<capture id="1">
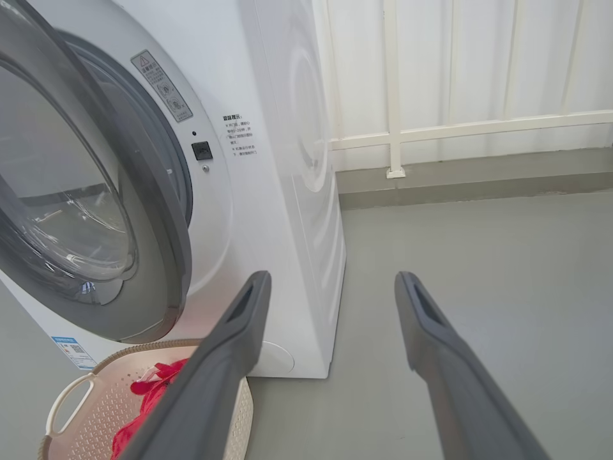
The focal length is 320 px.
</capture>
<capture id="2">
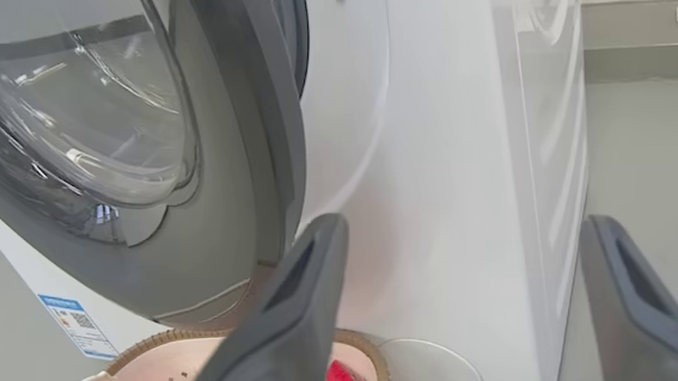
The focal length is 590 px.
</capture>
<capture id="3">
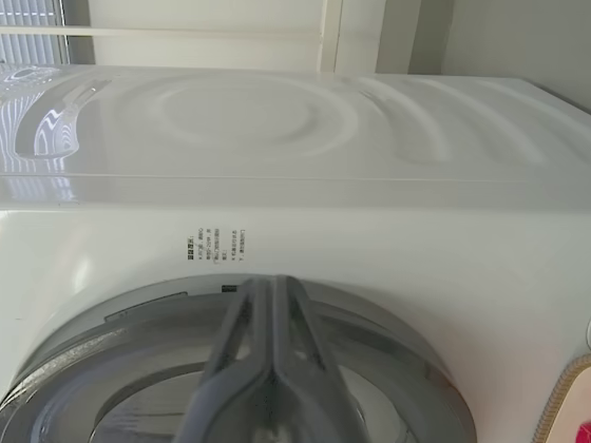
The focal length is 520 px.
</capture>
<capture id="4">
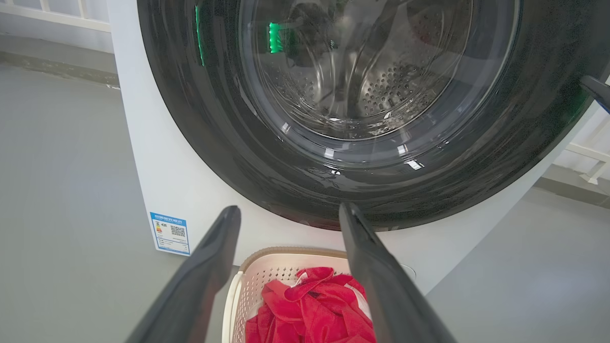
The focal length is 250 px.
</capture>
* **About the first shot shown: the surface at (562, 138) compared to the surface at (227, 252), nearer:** the surface at (227, 252)
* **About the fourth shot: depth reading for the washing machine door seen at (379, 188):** 33 centimetres
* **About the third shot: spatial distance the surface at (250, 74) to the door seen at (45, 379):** 42 centimetres
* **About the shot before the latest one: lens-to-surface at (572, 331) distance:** 45 centimetres
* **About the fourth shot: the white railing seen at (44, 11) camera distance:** 82 centimetres
